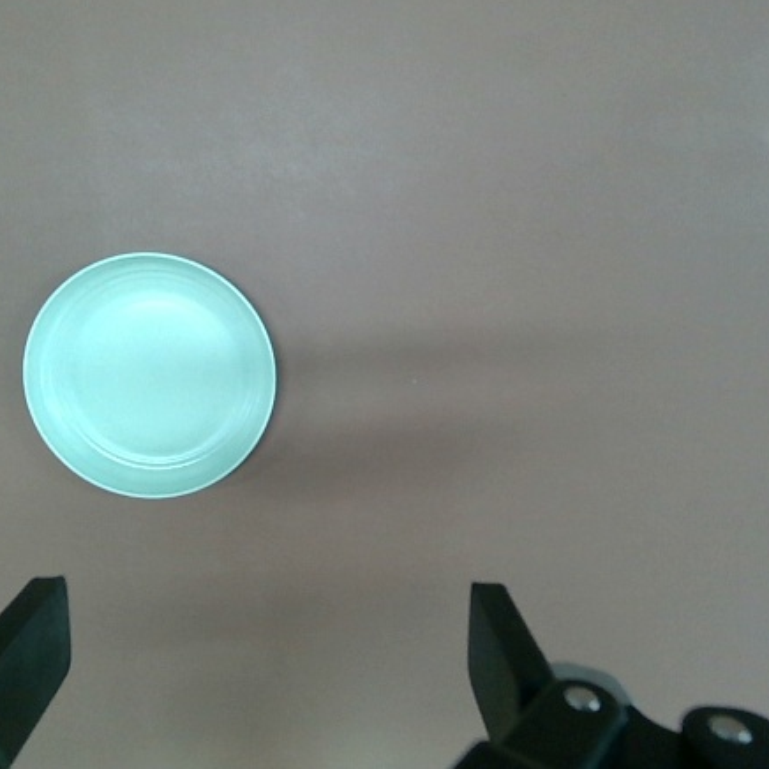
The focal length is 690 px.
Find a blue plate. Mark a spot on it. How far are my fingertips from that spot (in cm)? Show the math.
Where the fingertips would meet: at (275, 597), depth: about 16.4 cm
Blue plate: at (149, 371), depth: about 56.0 cm
Forward = object depth - fingertip depth = 56.0 - 16.4 = 39.6 cm
Right of the fingertips: about -12.9 cm
Down from the fingertips: about -4.1 cm
Total distance = sqrt(forward^2 + right^2 + down^2) = sqrt(39.6^2 + (-12.9)^2 + (-4.1)^2) = 41.8 cm
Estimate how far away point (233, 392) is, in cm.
56.4
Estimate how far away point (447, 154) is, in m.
0.545
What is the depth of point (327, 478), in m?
0.581
